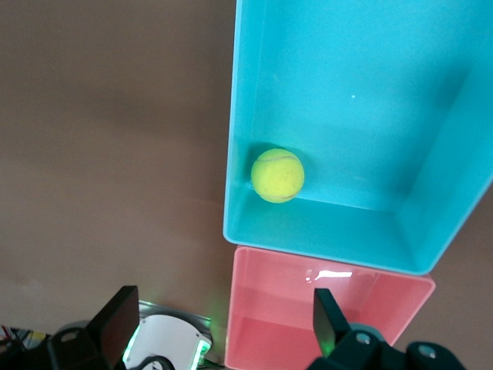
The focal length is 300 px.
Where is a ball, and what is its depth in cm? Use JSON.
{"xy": [277, 175], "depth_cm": 34.3}
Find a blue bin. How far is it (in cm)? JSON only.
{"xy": [232, 139], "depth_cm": 28.1}
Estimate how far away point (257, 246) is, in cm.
35.3
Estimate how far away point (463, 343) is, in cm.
55.1
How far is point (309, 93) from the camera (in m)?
0.344
